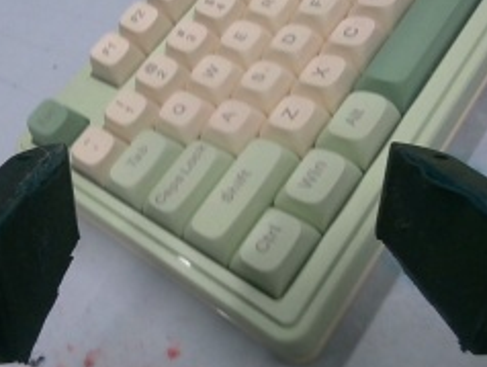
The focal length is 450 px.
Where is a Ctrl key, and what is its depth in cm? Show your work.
Pixel: (281, 240)
Edges: (253, 282), (295, 219)
Size in pixels = sqrt((295 - 253)^2 + (282 - 219)^2) = 76 px
Actual size ≈ 2.1 cm
Depth = focal length * actual size / size in pixels = 450 * 2.1 / 76 = 12.4 cm
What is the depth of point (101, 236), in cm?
18.4
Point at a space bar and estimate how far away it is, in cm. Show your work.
Pixel: (408, 58)
Edges: (411, 8), (456, 38)
Size in pixels = sqrt((456 - 411)^2 + (38 - 8)^2) = 54 px
Actual size ≈ 1.7 cm
Depth = focal length * actual size / size in pixels = 450 * 1.7 / 54 = 14.2 cm
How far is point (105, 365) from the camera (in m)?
0.155
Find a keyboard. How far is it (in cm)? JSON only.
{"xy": [279, 62], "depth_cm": 15.7}
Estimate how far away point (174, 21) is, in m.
0.189
